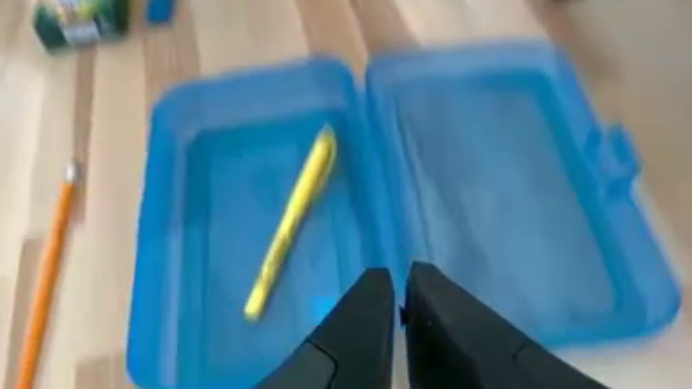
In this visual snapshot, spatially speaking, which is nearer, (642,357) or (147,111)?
(642,357)

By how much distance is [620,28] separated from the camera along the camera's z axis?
434 mm

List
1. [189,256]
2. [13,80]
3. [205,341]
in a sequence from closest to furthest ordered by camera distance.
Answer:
1. [205,341]
2. [189,256]
3. [13,80]

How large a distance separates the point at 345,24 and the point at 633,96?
22.4 centimetres

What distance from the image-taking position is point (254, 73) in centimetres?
40.8

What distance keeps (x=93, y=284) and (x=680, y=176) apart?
36.7 centimetres

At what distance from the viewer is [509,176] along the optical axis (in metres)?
0.372

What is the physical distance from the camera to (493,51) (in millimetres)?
406

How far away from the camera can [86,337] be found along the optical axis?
0.351m

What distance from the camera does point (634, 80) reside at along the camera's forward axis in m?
0.403

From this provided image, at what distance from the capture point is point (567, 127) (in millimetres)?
382

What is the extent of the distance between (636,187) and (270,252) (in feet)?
0.730

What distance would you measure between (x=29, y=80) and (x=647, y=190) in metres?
0.482

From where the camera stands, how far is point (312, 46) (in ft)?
1.549

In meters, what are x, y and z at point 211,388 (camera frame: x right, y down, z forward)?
(-0.072, 0.103, 0.314)

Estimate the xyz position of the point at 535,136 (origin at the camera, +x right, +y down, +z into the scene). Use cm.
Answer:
(12.3, -3.8, 38.7)

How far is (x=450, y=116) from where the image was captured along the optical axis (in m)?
0.406

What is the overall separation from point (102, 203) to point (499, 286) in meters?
0.270

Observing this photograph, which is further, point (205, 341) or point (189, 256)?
point (189, 256)

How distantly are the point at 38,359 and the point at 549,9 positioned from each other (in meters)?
0.429

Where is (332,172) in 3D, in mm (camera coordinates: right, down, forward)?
(-9, -14, 392)

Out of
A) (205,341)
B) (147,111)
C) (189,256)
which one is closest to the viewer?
(205,341)

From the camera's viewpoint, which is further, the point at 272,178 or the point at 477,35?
the point at 477,35
